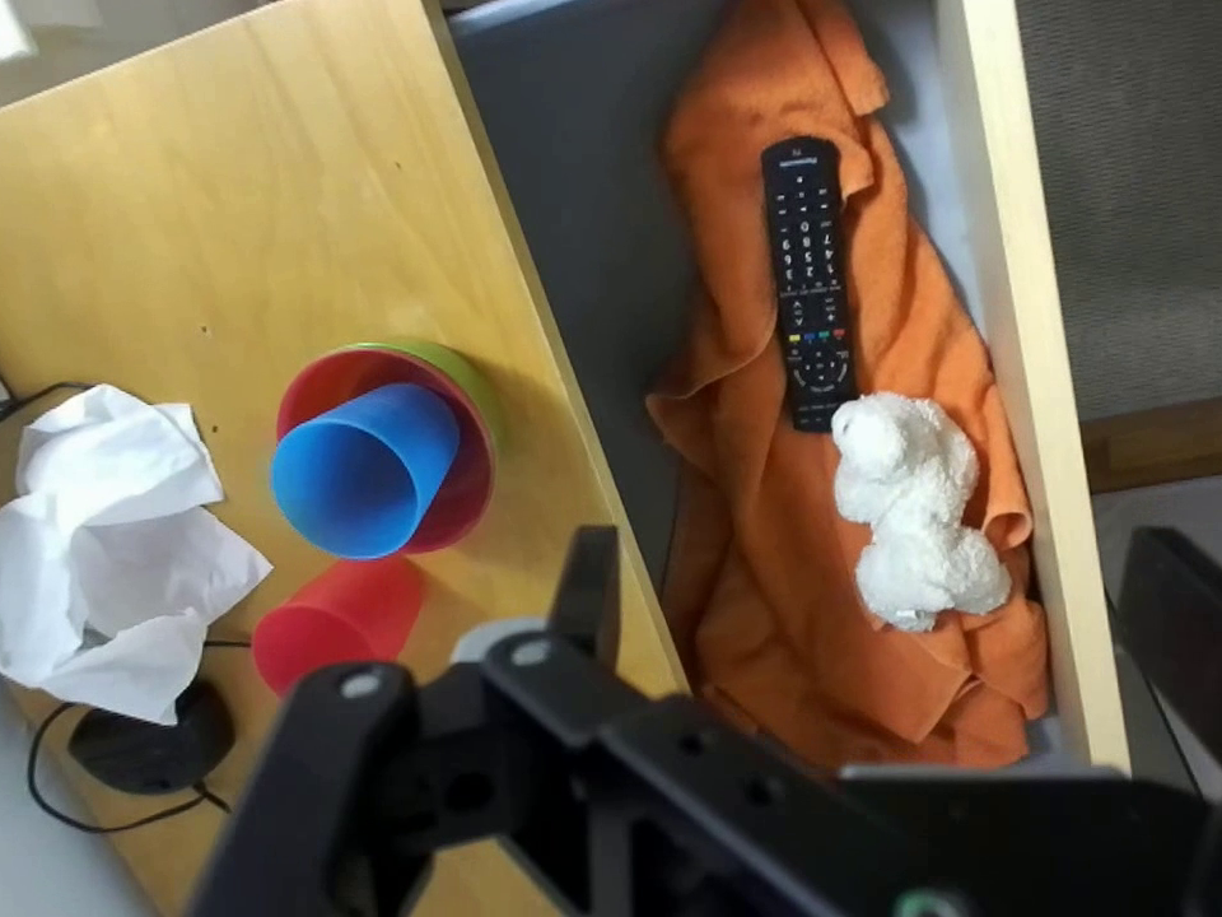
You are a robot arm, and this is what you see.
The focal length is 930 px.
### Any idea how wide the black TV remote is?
50 mm or so.

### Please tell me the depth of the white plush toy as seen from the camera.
Estimated at 647 mm.

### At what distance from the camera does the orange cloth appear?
733 mm.

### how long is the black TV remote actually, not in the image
I'd guess 211 mm.

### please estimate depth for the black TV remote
Roughly 661 mm from the viewpoint.

